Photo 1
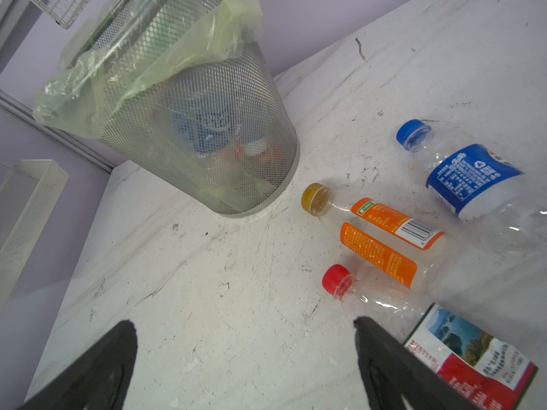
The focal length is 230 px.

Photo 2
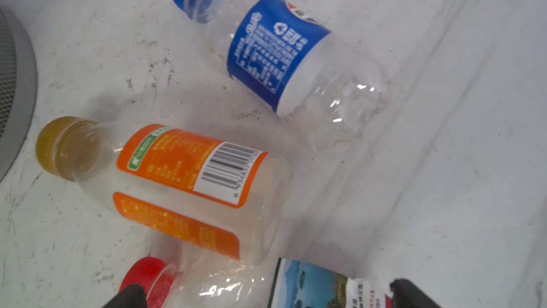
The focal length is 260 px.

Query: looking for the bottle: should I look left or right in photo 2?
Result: left
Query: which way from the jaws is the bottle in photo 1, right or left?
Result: right
